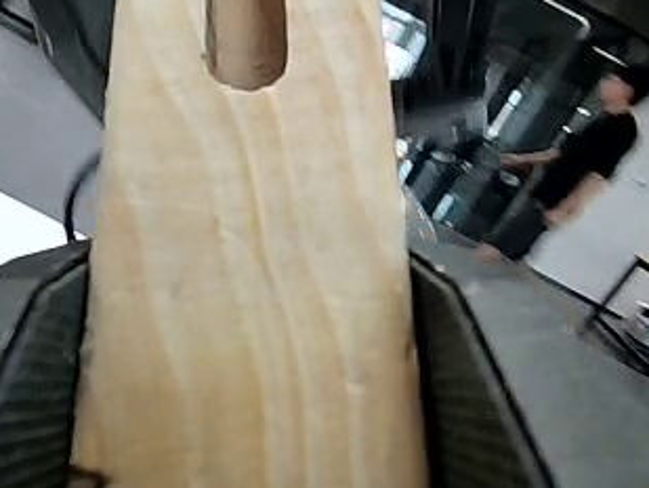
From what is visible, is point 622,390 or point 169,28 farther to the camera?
point 169,28

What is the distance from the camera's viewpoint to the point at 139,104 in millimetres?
79

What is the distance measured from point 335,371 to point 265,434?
0.42 inches

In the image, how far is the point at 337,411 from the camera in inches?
2.92

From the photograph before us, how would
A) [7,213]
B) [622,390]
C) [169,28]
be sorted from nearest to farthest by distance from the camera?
[622,390], [169,28], [7,213]

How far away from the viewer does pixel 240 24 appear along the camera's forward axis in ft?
0.29

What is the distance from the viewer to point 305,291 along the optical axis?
75mm

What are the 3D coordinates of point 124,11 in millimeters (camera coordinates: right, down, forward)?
(-27, -31, 82)

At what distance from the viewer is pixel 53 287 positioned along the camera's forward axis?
7.1cm

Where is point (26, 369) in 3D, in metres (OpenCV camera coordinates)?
(-0.030, 0.013, 0.062)

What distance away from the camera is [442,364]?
73 millimetres

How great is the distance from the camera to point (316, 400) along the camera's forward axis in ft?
0.24

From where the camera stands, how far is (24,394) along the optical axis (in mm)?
61

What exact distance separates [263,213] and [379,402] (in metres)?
0.03

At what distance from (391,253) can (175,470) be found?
3.6cm

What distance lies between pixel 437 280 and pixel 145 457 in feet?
0.13

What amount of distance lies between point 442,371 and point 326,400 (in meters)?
0.01

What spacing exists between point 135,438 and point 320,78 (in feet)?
0.16

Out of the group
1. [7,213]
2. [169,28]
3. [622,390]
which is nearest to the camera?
[622,390]

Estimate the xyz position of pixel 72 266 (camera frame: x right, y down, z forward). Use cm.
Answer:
(-3.1, 0.3, 7.6)

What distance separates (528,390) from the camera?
59 millimetres
